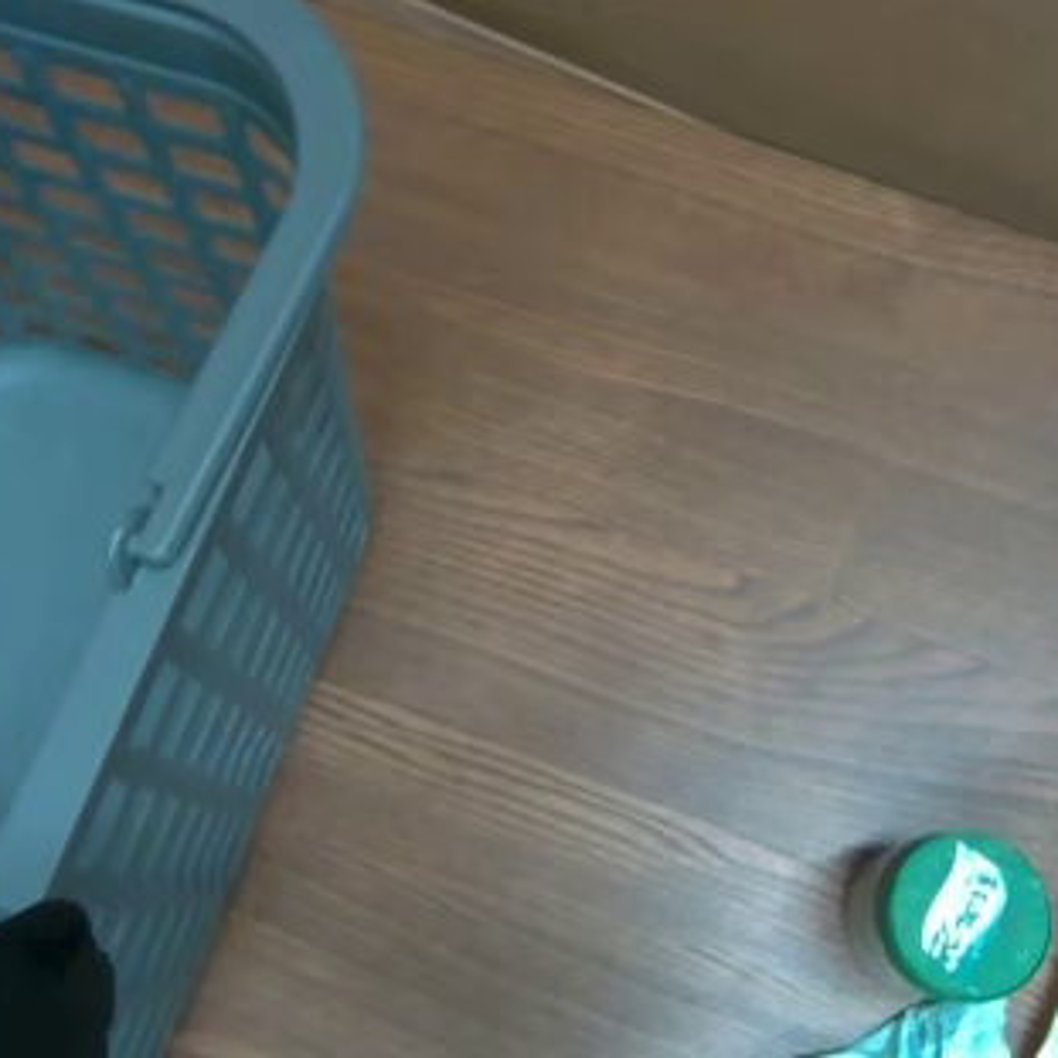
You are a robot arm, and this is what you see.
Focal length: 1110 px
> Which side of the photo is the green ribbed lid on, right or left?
right
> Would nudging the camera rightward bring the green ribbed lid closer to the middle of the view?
yes
